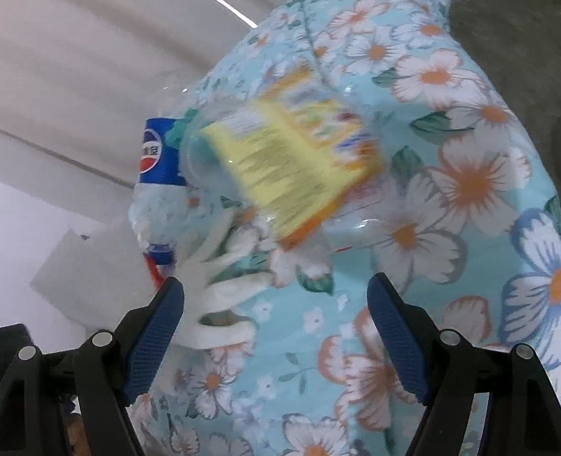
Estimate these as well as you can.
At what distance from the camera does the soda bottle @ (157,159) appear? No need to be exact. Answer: It's about 0.30 meters away.
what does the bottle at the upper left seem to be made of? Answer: it looks like clear plastic.
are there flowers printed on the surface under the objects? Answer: yes, there's a floral print all over it.
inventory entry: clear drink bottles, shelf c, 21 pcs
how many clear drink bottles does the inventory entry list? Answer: it lists 21 pcs.
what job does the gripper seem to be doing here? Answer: picking up or sorting items on a table
